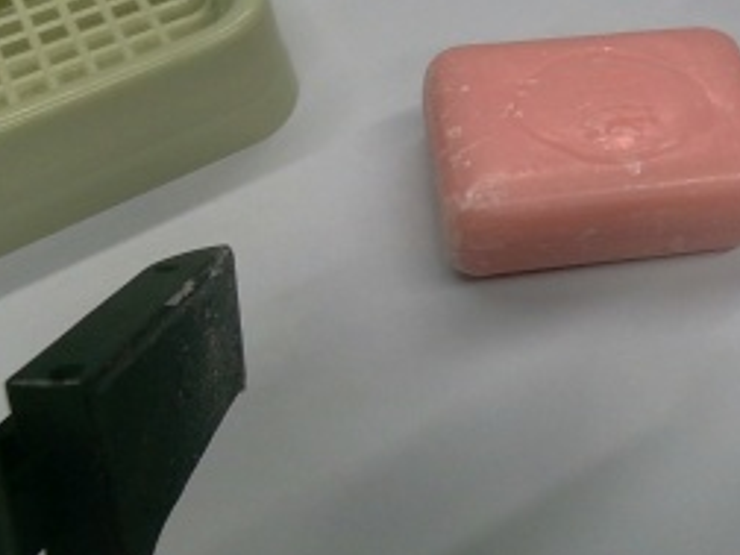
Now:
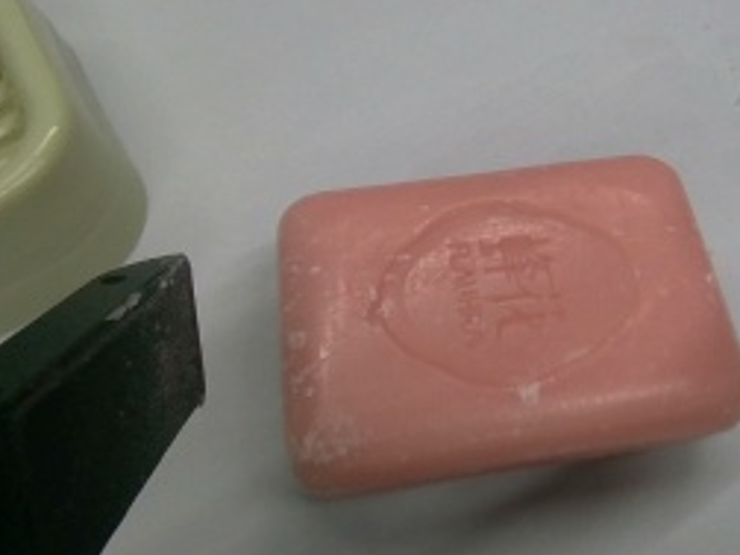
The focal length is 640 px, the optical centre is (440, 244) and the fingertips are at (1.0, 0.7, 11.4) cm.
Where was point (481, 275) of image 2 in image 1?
[591, 94]
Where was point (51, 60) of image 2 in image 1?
out of view
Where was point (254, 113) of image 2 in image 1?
[380, 23]
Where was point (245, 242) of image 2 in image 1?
[378, 112]
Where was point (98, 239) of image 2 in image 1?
[267, 101]
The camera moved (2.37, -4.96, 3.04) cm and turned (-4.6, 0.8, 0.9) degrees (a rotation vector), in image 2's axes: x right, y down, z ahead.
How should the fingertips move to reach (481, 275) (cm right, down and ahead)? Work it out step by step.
In image 1: (591, 94)
Lens distortion: small
Corrected for the turn = (591, 94) rotated by (4.6, -0.8, -0.9) degrees = (582, 37)
Parallax in y = 37 - 275 = -238 px
Pixels from centre = 37 - 244 = -207 px
Depth = (focal length * move down - pixels from centre * move ahead) / parallax = (640 * (-4.96) - (-207) * 3.04) / (-238) = (-3174.4 - (-629.28)) / (-238) = -2545.12 / (-238) = 10.7 cm
Right of the camera = (x - centre x) * depth / focal length = (481 - 440) * 10.7 / 640 = 0.7 cm
Down from the camera = (y - centre y) * depth / focal length = (275 - 244) * 10.7 / 640 = 0.5 cm
From the fingertips = (right, down, depth) - fingertips = (0.7, 0.5, 10.7) - (1.0, 0.7, 11.4) = (-0.3, -0.2, -0.7) cm
Between the fingers? yes
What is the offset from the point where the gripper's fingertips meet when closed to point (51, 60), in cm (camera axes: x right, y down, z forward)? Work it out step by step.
In image 1: out of view, so can't triangulate
Depth ~ 12.6 cm
Right of the camera ~ -7.8 cm
Down from the camera ~ -3.7 cm
From the fingertips = (right, down, depth) - fingertips = (-7.8, -3.7, 12.6) - (1.0, 0.7, 11.4) = (-8.8, -4.4, 1.2) cm
Between the fingers? no
